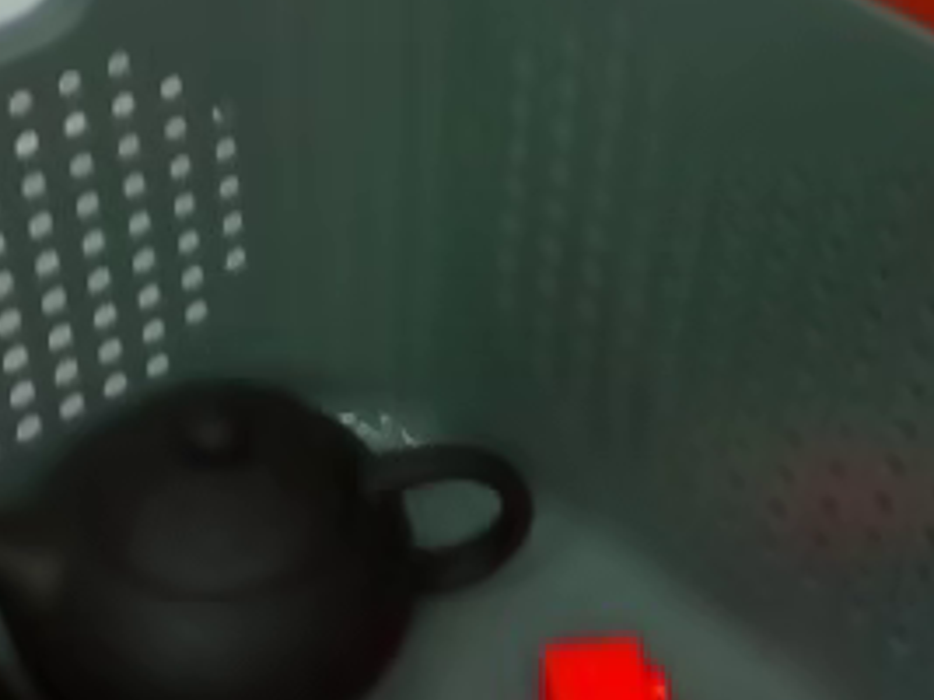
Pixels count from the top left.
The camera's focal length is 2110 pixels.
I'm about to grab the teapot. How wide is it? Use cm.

7.9

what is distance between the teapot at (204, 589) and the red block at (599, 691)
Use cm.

8.1

